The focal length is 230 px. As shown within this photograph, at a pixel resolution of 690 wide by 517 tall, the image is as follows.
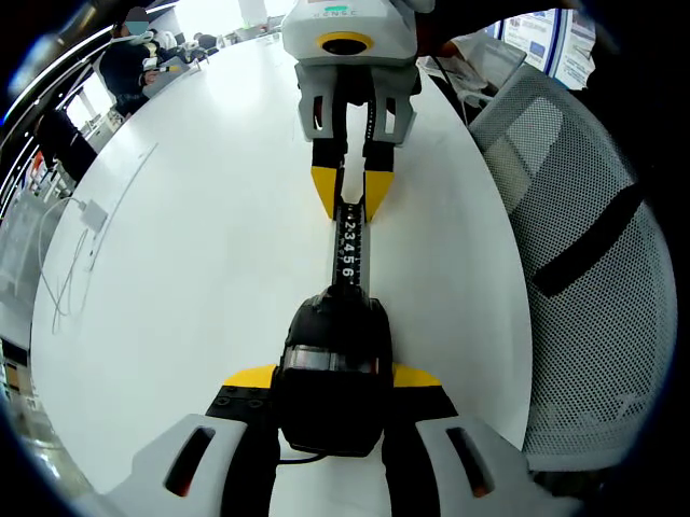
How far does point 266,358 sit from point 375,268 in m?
0.113

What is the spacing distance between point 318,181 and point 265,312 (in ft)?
0.376

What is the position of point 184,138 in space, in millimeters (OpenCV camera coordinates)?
(-295, -239, 310)

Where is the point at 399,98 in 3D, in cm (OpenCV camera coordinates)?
(4.2, -11.6, 12.5)

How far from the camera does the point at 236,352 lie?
16.1cm

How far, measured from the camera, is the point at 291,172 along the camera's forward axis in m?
0.235

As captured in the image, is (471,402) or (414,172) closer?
(471,402)

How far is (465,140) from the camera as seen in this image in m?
0.254

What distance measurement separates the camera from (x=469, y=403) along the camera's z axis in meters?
0.138

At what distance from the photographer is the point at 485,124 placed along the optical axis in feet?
0.766

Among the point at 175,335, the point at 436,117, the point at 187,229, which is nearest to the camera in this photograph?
the point at 175,335

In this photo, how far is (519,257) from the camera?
182mm

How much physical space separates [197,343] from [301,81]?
23.4cm

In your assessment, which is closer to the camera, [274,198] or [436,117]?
[274,198]

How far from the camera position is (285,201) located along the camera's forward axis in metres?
0.218

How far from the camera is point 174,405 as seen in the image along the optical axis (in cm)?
13.8

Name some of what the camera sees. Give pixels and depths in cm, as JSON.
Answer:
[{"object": "black tape measure", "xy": [335, 357], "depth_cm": 7.0}]

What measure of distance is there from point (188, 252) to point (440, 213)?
0.856 ft
